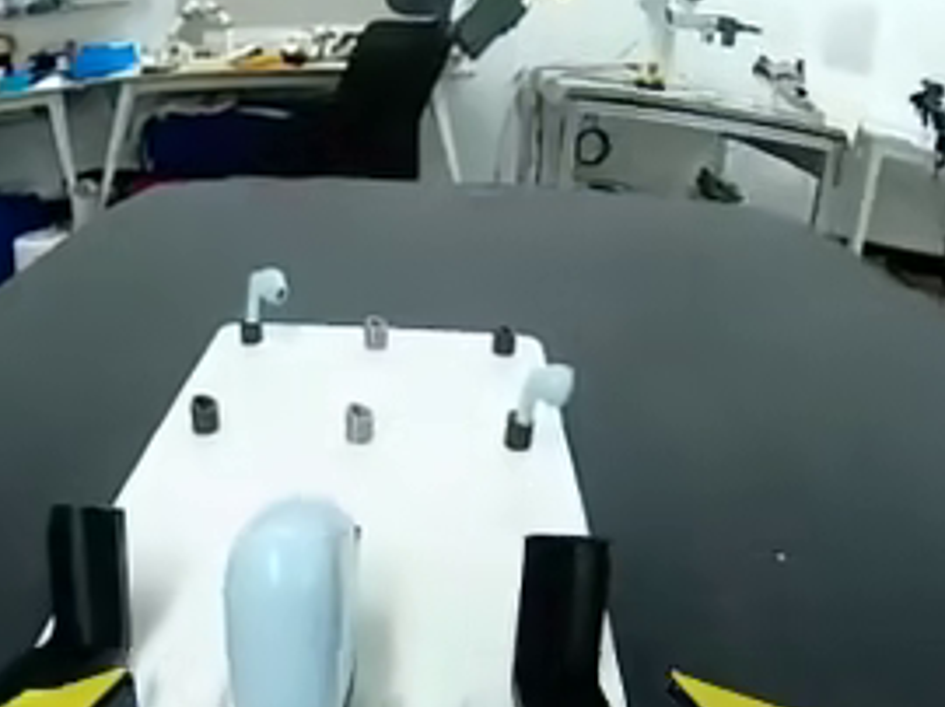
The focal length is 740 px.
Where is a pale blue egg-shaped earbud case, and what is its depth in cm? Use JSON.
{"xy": [292, 572], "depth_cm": 13.6}
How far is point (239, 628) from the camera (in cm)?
13.3
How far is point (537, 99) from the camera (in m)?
2.478
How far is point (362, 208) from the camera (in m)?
0.596
